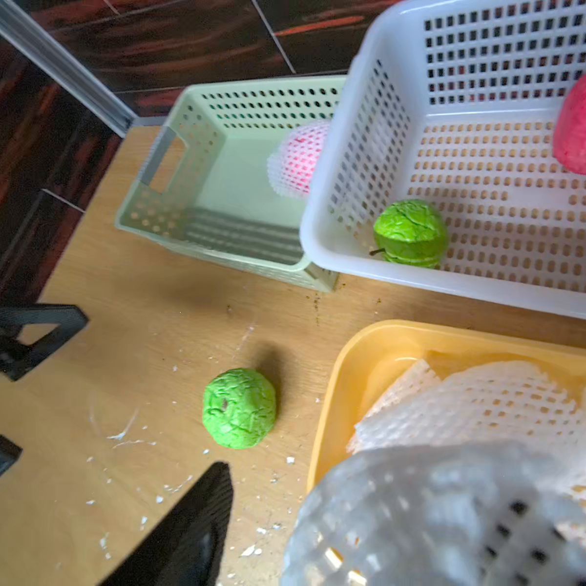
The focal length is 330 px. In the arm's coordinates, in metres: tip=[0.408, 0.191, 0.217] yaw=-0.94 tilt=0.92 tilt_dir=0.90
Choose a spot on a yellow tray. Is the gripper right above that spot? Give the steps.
Yellow tray: pixel (380, 352)
Where the gripper would land: (424, 455)
Error right in the picture ≈ -0.029 m
Error up in the picture ≈ 0.078 m
Picture right, in the arm's axes = (cos(yaw), sin(yaw)) = (cos(-0.94), sin(-0.94)) = (0.590, -0.808)
Picture up, in the arm's axes = (-sin(yaw), cos(yaw)) = (0.808, 0.590)
Move = error right * picture right + error up * picture up = -0.029 * (0.590, -0.808) + 0.078 * (0.808, 0.590) = (0.046, 0.069) m
Target = tip + move = (0.408, 0.191) + (0.046, 0.069) = (0.454, 0.260) m
Length of the move = sqrt(0.046^2 + 0.069^2) = 0.083 m
Lined up (within 0.02 m)? 0.083 >= 0.02, so no
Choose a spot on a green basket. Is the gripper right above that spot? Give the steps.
Green basket: pixel (220, 218)
Where the gripper would land: (424, 455)
Error right in the picture ≈ -0.253 m
Error up in the picture ≈ 0.276 m
Picture right, in the arm's axes = (cos(yaw), sin(yaw)) = (cos(-0.94), sin(-0.94)) = (0.590, -0.808)
Picture up, in the arm's axes = (-sin(yaw), cos(yaw)) = (0.808, 0.590)
Move = error right * picture right + error up * picture up = -0.253 * (0.590, -0.808) + 0.276 * (0.808, 0.590) = (0.074, 0.367) m
Target = tip + move = (0.408, 0.191) + (0.074, 0.367) = (0.482, 0.558) m
Length of the move = sqrt(0.074^2 + 0.367^2) = 0.374 m
Lined up (within 0.02 m)? 0.374 >= 0.02, so no
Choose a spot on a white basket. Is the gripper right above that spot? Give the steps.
White basket: pixel (464, 72)
Where the gripper would land: (424, 455)
Error right in the picture ≈ 0.078 m
Error up in the picture ≈ 0.337 m
Picture right, in the arm's axes = (cos(yaw), sin(yaw)) = (cos(-0.94), sin(-0.94)) = (0.590, -0.808)
Picture up, in the arm's axes = (-sin(yaw), cos(yaw)) = (0.808, 0.590)
Move = error right * picture right + error up * picture up = 0.078 * (0.590, -0.808) + 0.337 * (0.808, 0.590) = (0.318, 0.136) m
Target = tip + move = (0.408, 0.191) + (0.318, 0.136) = (0.726, 0.327) m
Length of the move = sqrt(0.318^2 + 0.136^2) = 0.346 m
Lined up (within 0.02 m)? 0.346 >= 0.02, so no
